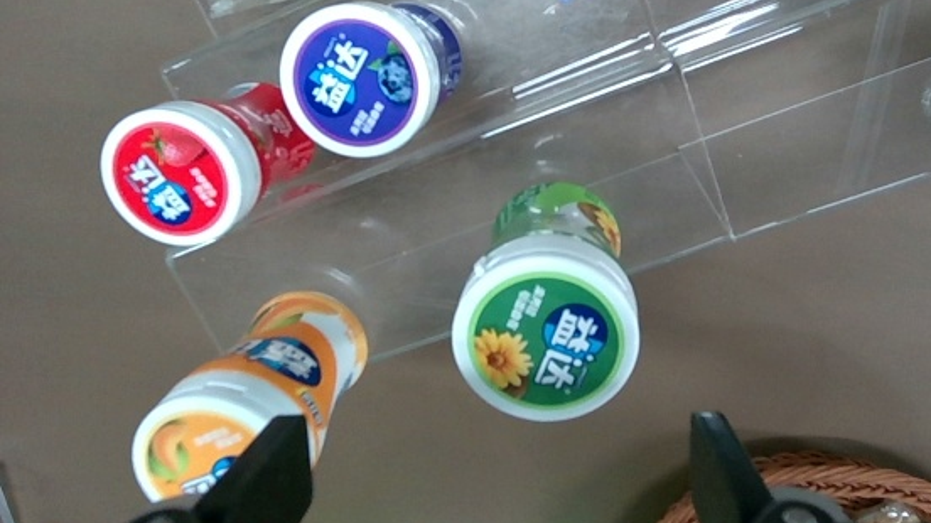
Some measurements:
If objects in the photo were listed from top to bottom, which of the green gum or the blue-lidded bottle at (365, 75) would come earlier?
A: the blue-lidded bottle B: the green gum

A: the blue-lidded bottle

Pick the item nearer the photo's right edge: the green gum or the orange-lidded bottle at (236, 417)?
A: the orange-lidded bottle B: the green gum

B: the green gum

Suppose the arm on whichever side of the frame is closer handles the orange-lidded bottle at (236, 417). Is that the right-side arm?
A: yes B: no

B: no

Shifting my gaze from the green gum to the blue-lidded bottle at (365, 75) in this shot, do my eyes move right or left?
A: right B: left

B: left

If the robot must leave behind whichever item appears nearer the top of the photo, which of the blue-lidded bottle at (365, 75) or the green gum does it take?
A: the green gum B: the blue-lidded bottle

A: the green gum

